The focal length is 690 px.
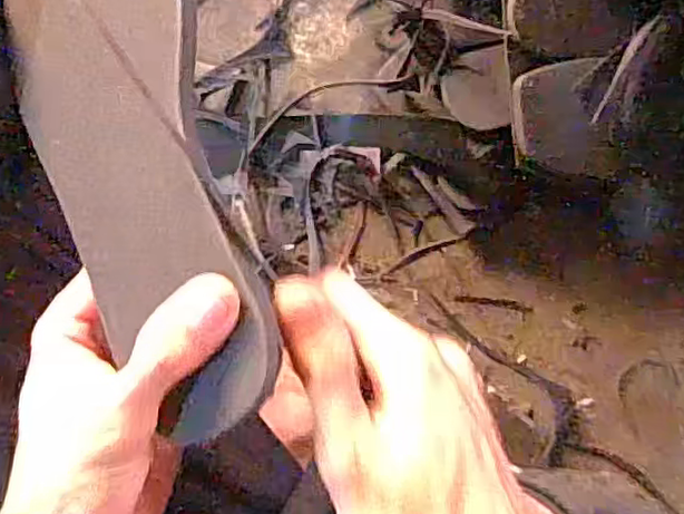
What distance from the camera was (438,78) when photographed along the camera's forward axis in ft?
1.897

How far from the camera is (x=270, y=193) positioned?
63.2 cm

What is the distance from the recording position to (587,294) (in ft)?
2.172

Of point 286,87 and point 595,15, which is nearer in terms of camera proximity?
point 595,15

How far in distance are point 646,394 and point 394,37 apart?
1.326 feet

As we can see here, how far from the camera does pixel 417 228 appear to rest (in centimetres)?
65.0

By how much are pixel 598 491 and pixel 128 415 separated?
1.639ft

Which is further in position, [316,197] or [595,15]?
[316,197]

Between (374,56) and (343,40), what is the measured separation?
3.3cm

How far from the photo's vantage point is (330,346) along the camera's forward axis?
272 millimetres

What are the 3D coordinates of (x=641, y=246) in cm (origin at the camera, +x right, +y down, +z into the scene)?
(27.0, -1.4, 64.6)

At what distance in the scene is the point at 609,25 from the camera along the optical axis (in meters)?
0.547

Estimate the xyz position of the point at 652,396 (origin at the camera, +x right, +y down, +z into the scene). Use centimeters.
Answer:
(28.6, 12.1, 68.6)

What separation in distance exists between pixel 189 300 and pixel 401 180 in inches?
16.21

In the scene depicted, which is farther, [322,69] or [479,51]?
[322,69]

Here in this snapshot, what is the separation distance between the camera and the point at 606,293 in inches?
26.12

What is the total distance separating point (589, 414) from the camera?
67.4cm

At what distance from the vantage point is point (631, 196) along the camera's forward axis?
0.613m

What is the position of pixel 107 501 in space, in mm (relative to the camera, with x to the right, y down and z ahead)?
(-86, 86, 268)

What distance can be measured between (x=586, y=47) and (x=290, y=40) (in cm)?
26.1

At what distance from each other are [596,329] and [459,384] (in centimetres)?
41.9
